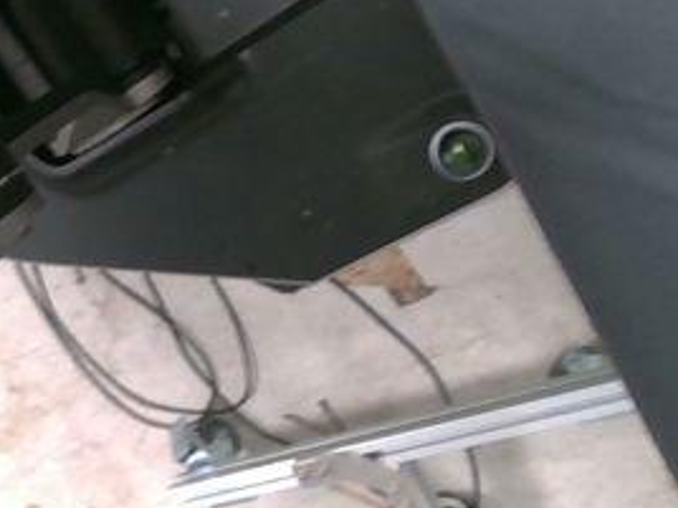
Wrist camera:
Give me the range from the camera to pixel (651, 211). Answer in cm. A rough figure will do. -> approx. 21 cm
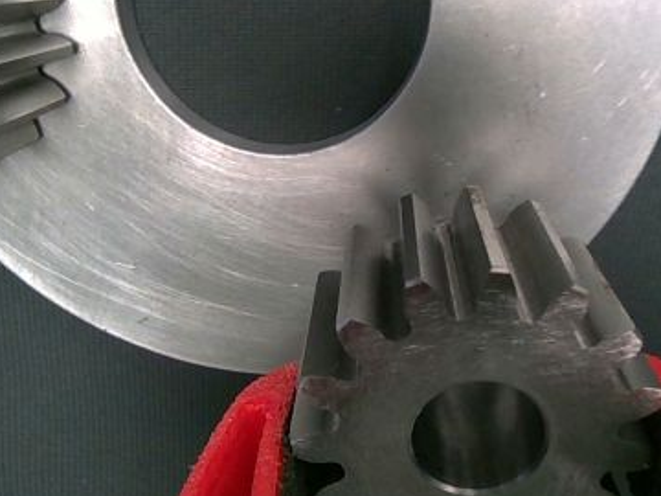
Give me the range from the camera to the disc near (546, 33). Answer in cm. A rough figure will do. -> approx. 11 cm
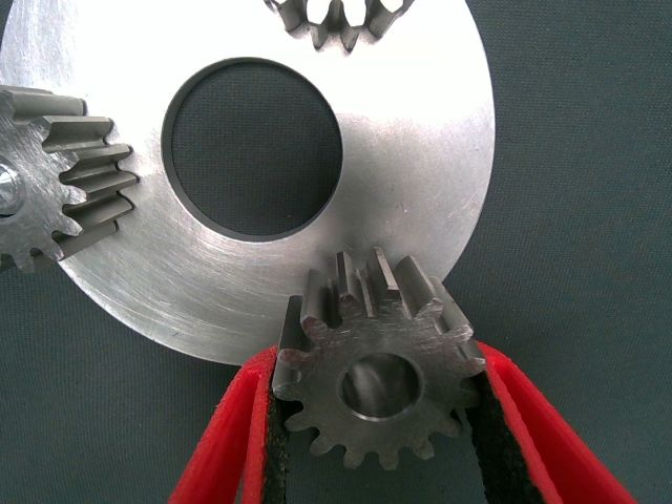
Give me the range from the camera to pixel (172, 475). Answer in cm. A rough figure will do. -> approx. 15 cm
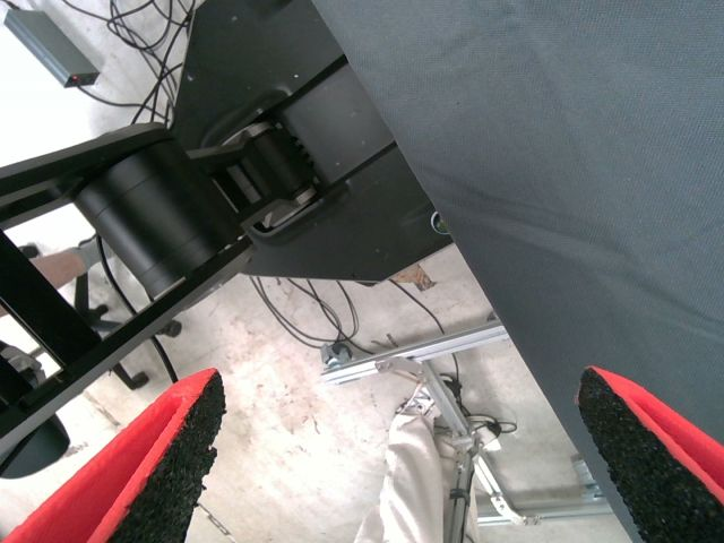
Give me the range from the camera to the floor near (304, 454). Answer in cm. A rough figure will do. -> approx. 187 cm
